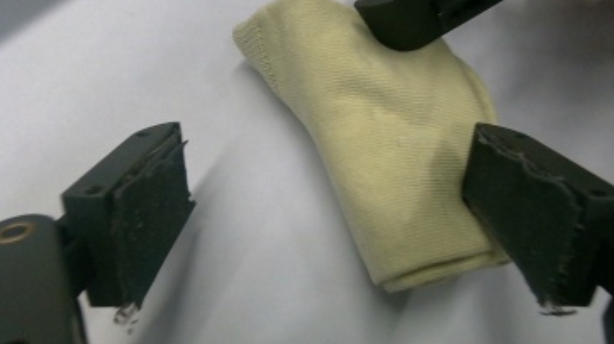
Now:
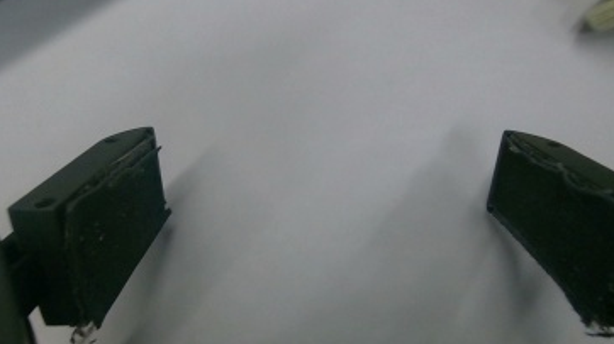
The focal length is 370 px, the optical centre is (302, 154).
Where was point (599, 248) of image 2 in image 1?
on the gripper
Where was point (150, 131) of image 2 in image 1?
on the gripper
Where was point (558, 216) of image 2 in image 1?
on the gripper
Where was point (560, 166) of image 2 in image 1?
on the gripper
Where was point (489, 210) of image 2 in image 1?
on the gripper
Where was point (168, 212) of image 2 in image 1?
on the gripper
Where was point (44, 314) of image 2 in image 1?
on the gripper
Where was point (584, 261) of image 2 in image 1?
on the gripper
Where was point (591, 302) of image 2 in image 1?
on the gripper
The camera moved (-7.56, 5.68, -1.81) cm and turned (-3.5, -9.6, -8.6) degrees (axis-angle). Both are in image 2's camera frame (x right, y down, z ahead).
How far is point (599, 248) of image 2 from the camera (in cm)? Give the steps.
In image 1: it moves with the camera, so can't triangulate
Depth by eye ≈ 5.8 cm
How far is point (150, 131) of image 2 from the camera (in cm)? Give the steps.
In image 1: it moves with the camera, so can't triangulate
Depth by eye ≈ 8.4 cm
